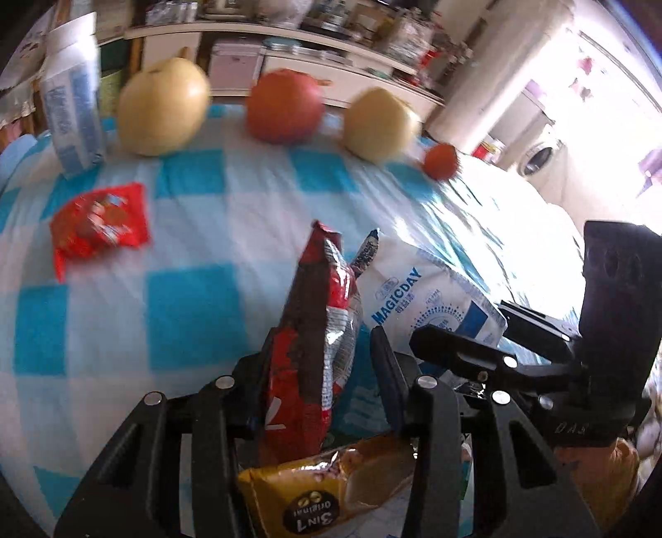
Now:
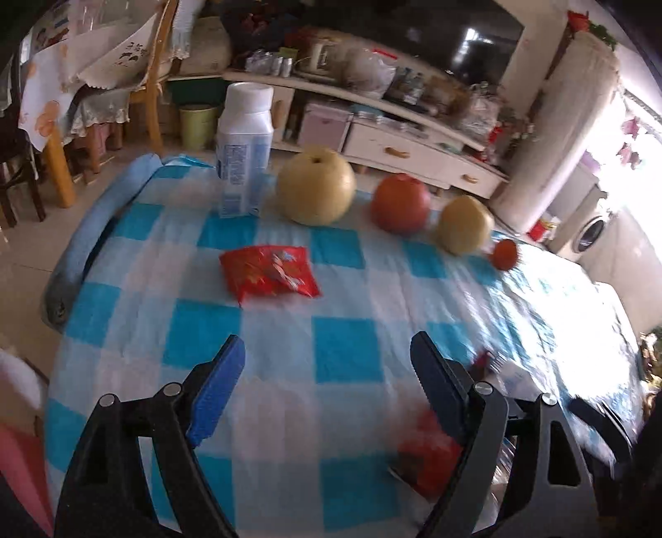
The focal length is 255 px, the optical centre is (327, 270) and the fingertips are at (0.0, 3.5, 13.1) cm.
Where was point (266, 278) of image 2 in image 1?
[77, 236]
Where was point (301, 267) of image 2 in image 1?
[131, 210]
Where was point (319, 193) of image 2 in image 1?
[153, 108]
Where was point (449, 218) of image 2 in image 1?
[356, 116]
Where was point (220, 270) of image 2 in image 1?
[51, 242]
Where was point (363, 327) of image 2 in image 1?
[218, 277]
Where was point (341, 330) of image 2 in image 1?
[186, 286]
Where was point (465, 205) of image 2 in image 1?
[377, 97]
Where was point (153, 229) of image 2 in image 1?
[9, 219]
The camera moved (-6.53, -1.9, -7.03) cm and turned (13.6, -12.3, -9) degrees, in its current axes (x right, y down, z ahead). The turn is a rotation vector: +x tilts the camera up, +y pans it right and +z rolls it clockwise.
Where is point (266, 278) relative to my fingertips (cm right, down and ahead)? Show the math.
In image 1: (77, 236)
Lens distortion: too large to triangulate
Depth ≈ 18.7 cm
Right of the camera = (x − centre x) × depth / focal length = (266 − 327) × 18.7 / 255 = -4.5 cm
Down from the camera = (y − centre y) × depth / focal length = (278 − 270) × 18.7 / 255 = 0.6 cm
Offset = (right, down, depth) − fingertips = (-4.5, 0.6, 18.7) − (0.0, 3.5, 13.1) = (-4.5, -2.9, 5.6) cm
Between the fingers? no
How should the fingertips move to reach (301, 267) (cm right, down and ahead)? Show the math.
In image 1: (131, 210)
Lens distortion: too large to triangulate
Depth ≈ 21.1 cm
Right of the camera = (x − centre x) × depth / focal length = (301 − 327) × 21.1 / 255 = -2.2 cm
Down from the camera = (y − centre y) × depth / focal length = (267 − 270) × 21.1 / 255 = -0.2 cm
Offset = (right, down, depth) − fingertips = (-2.2, -0.2, 21.1) − (0.0, 3.5, 13.1) = (-2.2, -3.7, 8.0) cm
Between the fingers? no
